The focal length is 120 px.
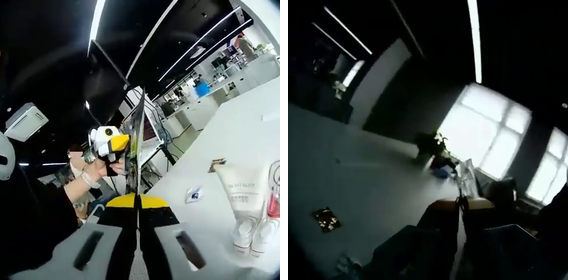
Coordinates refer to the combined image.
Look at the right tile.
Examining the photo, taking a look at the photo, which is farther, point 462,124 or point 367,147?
point 462,124

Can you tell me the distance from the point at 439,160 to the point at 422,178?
431 mm

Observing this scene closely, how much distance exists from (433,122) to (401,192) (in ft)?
7.353

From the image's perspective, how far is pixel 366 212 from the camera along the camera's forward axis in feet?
0.989

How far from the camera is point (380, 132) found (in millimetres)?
3055

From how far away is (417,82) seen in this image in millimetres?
2988

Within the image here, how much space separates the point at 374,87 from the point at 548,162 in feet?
13.639

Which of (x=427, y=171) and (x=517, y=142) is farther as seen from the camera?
(x=517, y=142)

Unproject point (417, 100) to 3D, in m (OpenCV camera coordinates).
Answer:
(-0.287, -0.935, 2.880)

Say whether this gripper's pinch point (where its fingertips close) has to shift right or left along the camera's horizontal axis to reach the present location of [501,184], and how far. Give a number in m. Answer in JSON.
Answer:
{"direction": "right", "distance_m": 0.158}

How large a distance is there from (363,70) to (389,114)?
135.0 centimetres

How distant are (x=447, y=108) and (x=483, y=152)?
120.8 cm

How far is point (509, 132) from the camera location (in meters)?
2.116

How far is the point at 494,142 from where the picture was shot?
2.217 metres

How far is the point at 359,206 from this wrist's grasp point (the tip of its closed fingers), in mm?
346

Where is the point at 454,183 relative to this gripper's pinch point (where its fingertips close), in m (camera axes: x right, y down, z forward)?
(0.203, 0.349, 0.961)

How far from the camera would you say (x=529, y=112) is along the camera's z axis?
1980 millimetres

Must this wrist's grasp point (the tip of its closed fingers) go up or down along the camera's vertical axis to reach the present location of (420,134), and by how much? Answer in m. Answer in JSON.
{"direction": "up", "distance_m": 0.115}

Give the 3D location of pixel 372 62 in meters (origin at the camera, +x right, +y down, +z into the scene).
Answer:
(-1.267, -1.564, 2.032)

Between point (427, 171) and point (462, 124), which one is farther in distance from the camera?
point (462, 124)

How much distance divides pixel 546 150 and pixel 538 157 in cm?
28.6

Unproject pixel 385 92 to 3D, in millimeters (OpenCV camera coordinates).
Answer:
(-1082, -1118, 2718)

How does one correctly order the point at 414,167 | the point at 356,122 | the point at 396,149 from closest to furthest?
the point at 414,167 < the point at 396,149 < the point at 356,122

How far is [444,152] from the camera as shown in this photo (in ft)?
4.081

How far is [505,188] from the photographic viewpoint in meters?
0.251

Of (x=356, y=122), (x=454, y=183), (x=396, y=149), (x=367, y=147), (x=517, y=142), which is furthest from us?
(x=356, y=122)

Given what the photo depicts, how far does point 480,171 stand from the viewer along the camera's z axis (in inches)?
87.28
